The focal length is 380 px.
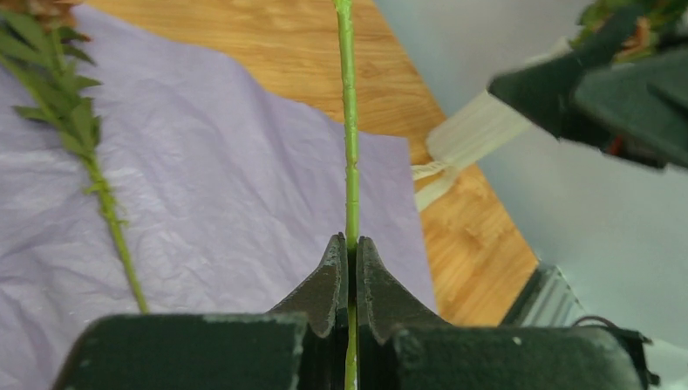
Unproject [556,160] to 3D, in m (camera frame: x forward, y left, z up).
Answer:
(0.661, -0.383, 0.063)

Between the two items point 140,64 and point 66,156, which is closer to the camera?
point 66,156

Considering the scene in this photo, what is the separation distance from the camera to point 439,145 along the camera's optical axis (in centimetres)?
60.0

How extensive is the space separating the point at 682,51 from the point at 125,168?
1.180ft

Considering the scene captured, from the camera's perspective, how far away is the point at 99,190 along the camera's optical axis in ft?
0.911

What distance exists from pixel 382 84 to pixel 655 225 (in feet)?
1.651

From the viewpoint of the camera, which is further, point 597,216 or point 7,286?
point 597,216

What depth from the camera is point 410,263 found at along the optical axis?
0.444 m

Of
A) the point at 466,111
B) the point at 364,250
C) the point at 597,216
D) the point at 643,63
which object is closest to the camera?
the point at 364,250

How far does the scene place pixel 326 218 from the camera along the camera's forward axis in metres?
0.405

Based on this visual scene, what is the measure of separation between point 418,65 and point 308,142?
431 millimetres

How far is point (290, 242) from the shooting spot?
1.187 feet

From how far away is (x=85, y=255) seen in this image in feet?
0.846

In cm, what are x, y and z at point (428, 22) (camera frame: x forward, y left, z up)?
(74.3, -16.8, 34.3)

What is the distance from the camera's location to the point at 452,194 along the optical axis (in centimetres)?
59.4

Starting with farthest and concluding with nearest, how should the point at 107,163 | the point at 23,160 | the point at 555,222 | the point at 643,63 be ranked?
1. the point at 555,222
2. the point at 107,163
3. the point at 23,160
4. the point at 643,63

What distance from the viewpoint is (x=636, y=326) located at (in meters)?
0.643

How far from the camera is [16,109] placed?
0.277 m

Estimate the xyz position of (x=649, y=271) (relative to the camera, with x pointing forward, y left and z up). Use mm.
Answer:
(612, -518, -130)

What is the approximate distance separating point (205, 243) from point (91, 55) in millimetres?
195

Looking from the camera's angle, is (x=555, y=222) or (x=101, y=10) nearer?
(x=101, y=10)

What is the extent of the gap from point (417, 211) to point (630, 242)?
41.5cm

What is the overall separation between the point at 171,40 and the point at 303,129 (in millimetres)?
165
